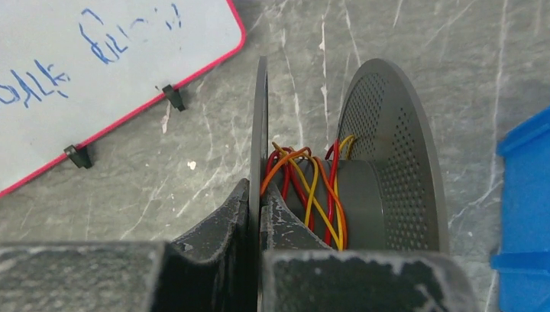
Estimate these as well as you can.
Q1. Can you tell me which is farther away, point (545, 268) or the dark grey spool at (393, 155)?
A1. point (545, 268)

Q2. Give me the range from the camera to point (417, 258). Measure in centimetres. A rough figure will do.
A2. 3 centimetres

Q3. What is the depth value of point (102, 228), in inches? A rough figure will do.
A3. 17 inches

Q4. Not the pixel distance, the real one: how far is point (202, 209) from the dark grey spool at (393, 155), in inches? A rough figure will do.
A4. 13 inches

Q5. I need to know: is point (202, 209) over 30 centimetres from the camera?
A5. yes

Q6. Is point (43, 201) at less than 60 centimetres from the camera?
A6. yes

